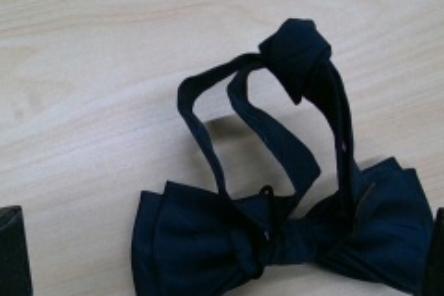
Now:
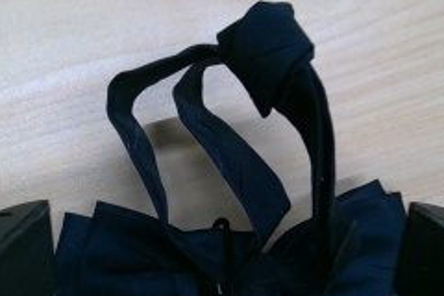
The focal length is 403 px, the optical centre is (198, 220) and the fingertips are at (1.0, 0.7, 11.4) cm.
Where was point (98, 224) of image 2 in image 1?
[168, 199]
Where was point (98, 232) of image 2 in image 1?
[167, 204]
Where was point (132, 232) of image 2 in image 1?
[195, 203]
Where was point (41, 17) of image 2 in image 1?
[119, 47]
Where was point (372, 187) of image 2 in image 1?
[390, 163]
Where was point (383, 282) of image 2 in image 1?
[405, 240]
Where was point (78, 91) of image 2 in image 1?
[148, 100]
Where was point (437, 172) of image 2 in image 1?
out of view
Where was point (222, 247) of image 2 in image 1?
[268, 208]
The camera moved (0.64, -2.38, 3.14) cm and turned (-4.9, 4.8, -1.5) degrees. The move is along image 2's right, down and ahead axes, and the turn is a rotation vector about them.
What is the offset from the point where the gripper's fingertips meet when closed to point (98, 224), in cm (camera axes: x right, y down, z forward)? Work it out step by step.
Same point in image 1: (168, 199)
Lens distortion: small
Corrected for the turn = (168, 199) rotated by (4.9, -4.8, 1.5) degrees = (134, 163)
Disparity in y = 163 - 224 = -61 px
Pixels from centre = 163 - 220 = -57 px
Depth = (focal length · move down - pixels from centre · move ahead) / disparity = (403 · (-2.38) - (-57) · 3.14) / (-61) = (-959.14 - (-178.98)) / (-61) = -780.16 / (-61) = 12.8 cm
Right of the camera = (x - centre x) · depth / focal length = (98 - 198) · 12.8 / 403 = -3.2 cm
Down from the camera = (y - centre y) · depth / focal length = (224 - 220) · 12.8 / 403 = 0.1 cm
Offset = (right, down, depth) - fingertips = (-3.2, 0.1, 12.8) - (1.0, 0.7, 11.4) = (-4.2, -0.6, 1.4) cm
Between the fingers? no
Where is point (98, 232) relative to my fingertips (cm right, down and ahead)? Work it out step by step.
Same point in image 1: (167, 204)
Lens distortion: small
Corrected for the turn = (167, 204) rotated by (4.9, -4.8, 1.5) degrees = (133, 168)
Disparity in y = 168 - 232 = -64 px
Pixels from centre = 168 - 220 = -52 px
Depth = (focal length · move down - pixels from centre · move ahead) / disparity = (403 · (-2.38) - (-52) · 3.14) / (-64) = (-959.14 - (-163.28)) / (-64) = -795.86 / (-64) = 12.4 cm
Right of the camera = (x - centre x) · depth / focal length = (98 - 198) · 12.4 / 403 = -3.1 cm
Down from the camera = (y - centre y) · depth / focal length = (232 - 220) · 12.4 / 403 = 0.4 cm
Offset = (right, down, depth) - fingertips = (-3.1, 0.4, 12.4) - (1.0, 0.7, 11.4) = (-4.1, -0.3, 1.0) cm
Between the fingers? maybe
